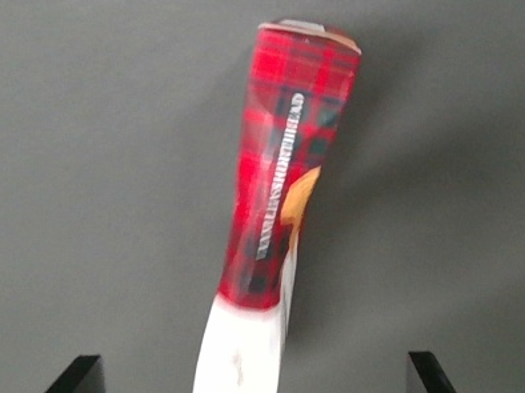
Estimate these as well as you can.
Aligning the claw with the slim red-plaid box @ column 284, row 197 in the end effector's frame takes 1 centimetre to the right and 4 centimetres up.
The fingertips would draw level with the slim red-plaid box @ column 284, row 197 after a forward move of 7 centimetres.
